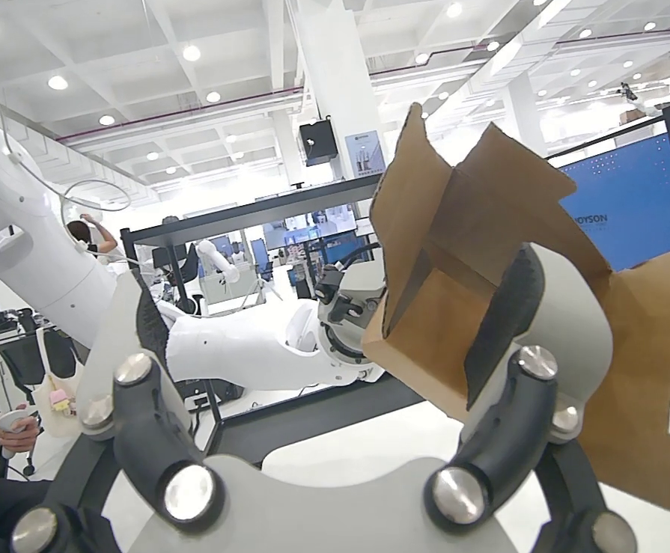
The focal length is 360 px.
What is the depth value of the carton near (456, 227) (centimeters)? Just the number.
14.5
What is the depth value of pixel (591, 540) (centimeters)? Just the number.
6.9
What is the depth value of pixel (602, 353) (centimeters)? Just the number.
8.1
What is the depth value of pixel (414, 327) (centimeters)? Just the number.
14.3
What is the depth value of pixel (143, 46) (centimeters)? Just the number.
398.9
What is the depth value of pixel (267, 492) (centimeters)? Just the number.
6.5
